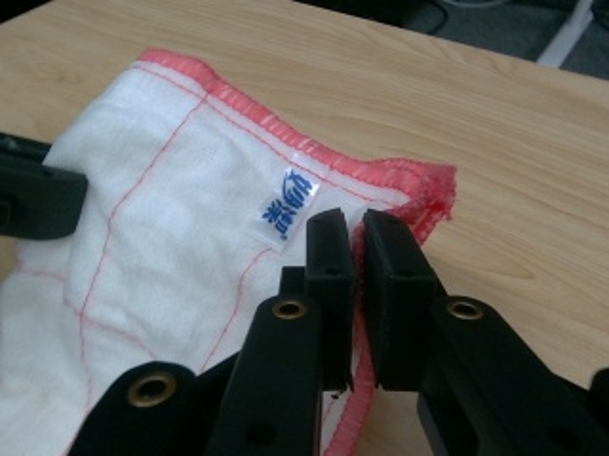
quick q: the small blue label at <284, 202> under 0.2 meters from the cam? yes
quick q: point <98, 287> under 0.2 meters from the cam? yes
quick q: point <42, 306> under 0.1 meters from the cam? no
quick q: point <474, 318> under 0.03 meters from the cam? no
